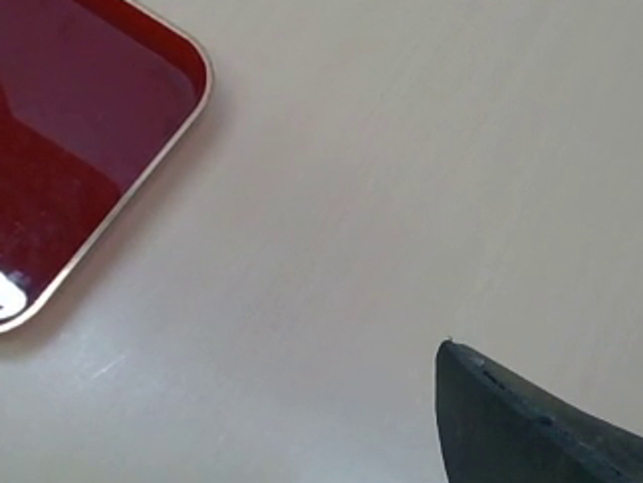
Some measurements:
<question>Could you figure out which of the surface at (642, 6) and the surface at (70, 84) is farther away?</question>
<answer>Between the surface at (642, 6) and the surface at (70, 84), the one lying at greater depth is the surface at (642, 6).</answer>
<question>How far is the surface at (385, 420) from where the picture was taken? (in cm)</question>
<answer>The camera is separated from the surface at (385, 420) by 32.6 centimetres.</answer>
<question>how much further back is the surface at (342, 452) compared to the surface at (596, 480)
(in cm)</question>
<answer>Relative to the camera, the surface at (342, 452) is deeper than the surface at (596, 480) by 23.2 centimetres.</answer>
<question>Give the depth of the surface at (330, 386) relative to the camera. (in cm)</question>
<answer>From where the picture was taken, the surface at (330, 386) is about 32.8 centimetres away.</answer>
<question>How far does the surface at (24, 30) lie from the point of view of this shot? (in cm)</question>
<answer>The range from the camera to the surface at (24, 30) is 36.6 centimetres.</answer>
